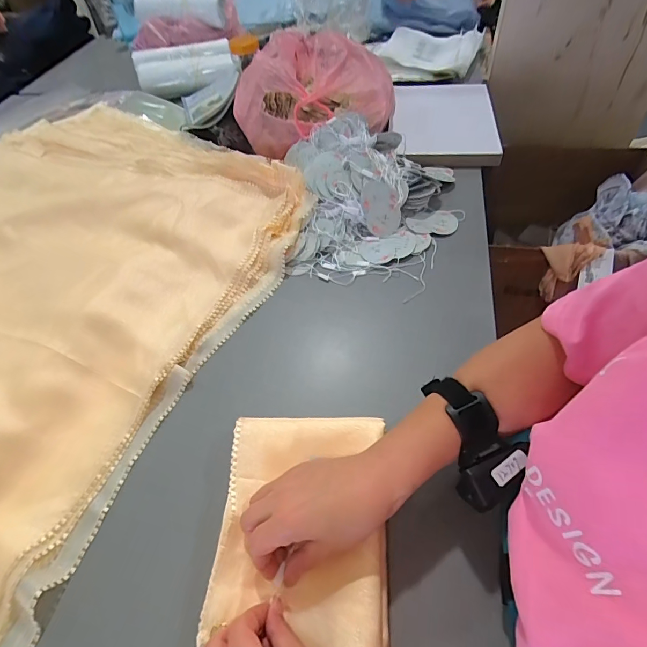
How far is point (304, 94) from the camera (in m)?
0.655
